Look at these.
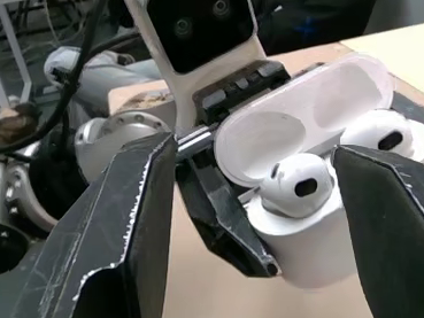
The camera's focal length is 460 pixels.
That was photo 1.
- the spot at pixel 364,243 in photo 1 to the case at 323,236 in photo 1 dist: 39 mm.
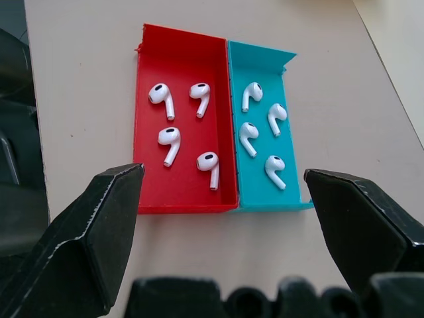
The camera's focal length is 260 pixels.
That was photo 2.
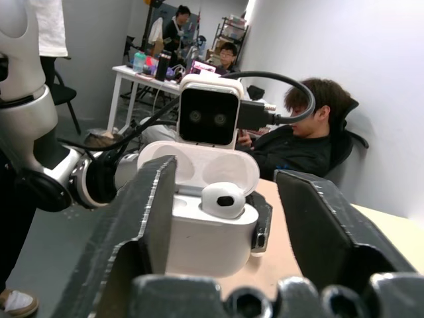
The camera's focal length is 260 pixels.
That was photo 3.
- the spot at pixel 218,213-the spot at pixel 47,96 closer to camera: The spot at pixel 218,213.
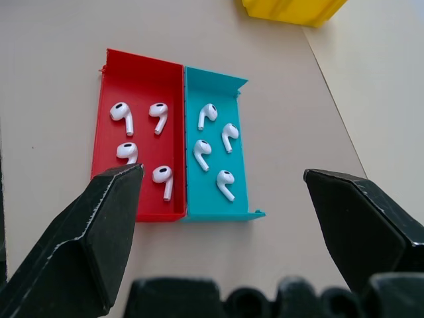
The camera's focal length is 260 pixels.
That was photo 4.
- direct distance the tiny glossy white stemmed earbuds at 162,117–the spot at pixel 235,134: 80 mm.
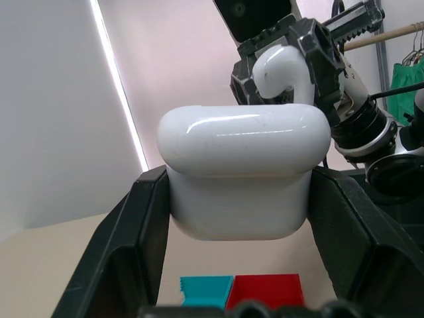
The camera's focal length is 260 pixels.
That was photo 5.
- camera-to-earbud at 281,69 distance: 120 mm.
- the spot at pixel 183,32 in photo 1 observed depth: 177 mm.
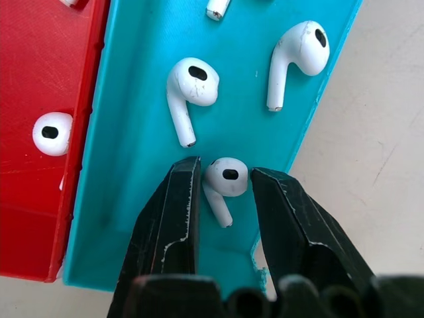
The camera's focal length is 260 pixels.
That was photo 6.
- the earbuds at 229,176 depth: 96 mm.
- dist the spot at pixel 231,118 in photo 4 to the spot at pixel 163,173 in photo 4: 108 mm.
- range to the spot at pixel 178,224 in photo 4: 231 mm.
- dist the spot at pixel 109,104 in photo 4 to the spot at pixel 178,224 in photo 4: 130 mm.
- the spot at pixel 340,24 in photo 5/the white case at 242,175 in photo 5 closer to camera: The white case at 242,175 in photo 5.
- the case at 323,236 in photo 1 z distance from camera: 123 mm.
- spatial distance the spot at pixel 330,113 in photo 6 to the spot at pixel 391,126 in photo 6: 30 mm.
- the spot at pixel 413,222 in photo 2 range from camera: 62 mm.
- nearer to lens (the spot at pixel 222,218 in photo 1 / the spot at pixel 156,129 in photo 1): The spot at pixel 222,218 in photo 1.
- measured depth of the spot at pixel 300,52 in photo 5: 117 mm.
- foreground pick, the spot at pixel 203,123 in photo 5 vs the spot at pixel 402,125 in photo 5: The spot at pixel 203,123 in photo 5.
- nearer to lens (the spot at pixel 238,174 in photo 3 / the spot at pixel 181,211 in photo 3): The spot at pixel 181,211 in photo 3.
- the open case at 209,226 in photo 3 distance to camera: 114 mm.
